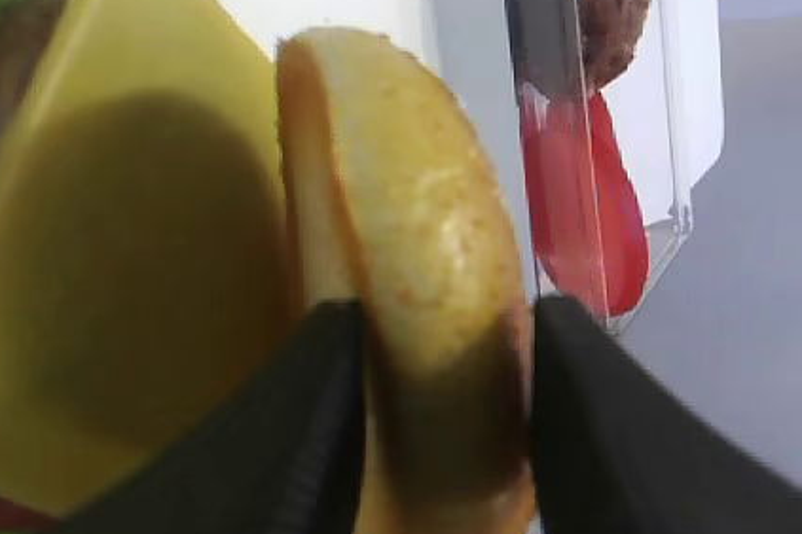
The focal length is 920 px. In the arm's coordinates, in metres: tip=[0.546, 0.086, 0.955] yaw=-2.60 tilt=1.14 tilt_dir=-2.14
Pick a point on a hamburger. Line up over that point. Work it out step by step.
Hamburger: at (93, 205)
Where the gripper would land: (170, 374)
Offset right in the picture ≈ -0.015 m
Offset up in the picture ≈ 0.025 m
Picture right, in the arm's axes = (cos(yaw), sin(yaw)) = (cos(-2.60), sin(-2.60)) = (-0.857, -0.516)
Picture up, in the arm's axes = (-sin(yaw), cos(yaw)) = (0.516, -0.857)
Move = offset right × picture right + offset up × picture up = -0.015 × (-0.857, -0.516) + 0.025 × (0.516, -0.857) = (0.026, -0.014) m
Goal = tip + move = (0.546, 0.086) + (0.026, -0.014) = (0.572, 0.072) m
Length of the move = √(0.026² + (-0.014)²) = 0.030 m
Lined up already (within 0.02 m)? 0.030 ≥ 0.02, so no
